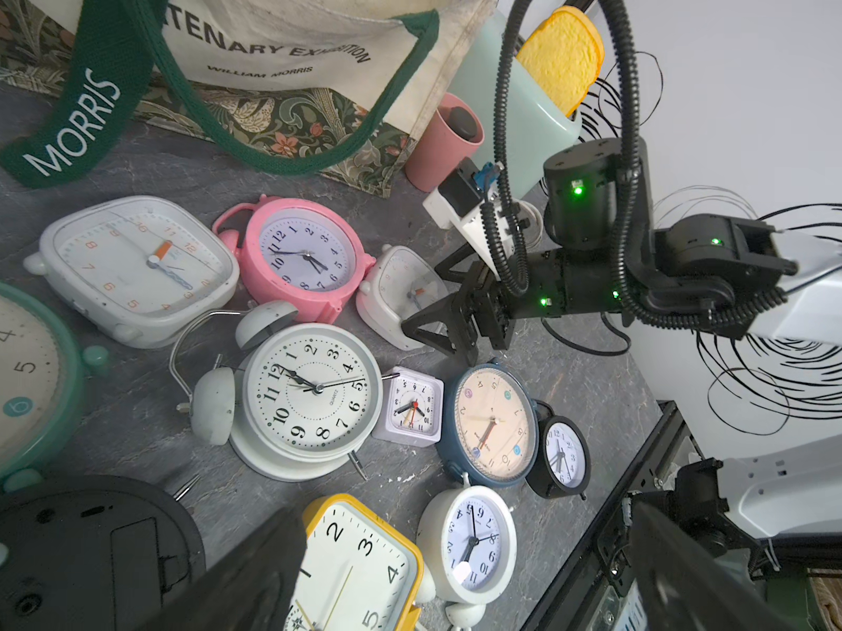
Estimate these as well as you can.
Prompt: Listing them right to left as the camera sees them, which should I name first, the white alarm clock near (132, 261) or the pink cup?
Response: The pink cup.

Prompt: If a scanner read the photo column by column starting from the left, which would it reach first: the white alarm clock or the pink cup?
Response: The white alarm clock.

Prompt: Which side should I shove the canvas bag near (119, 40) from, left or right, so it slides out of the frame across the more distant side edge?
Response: Left.

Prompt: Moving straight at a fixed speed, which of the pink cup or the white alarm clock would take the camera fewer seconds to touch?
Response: The white alarm clock.

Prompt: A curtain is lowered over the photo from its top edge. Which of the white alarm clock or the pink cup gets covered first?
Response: The pink cup.

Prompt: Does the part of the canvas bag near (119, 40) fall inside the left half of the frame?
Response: Yes.

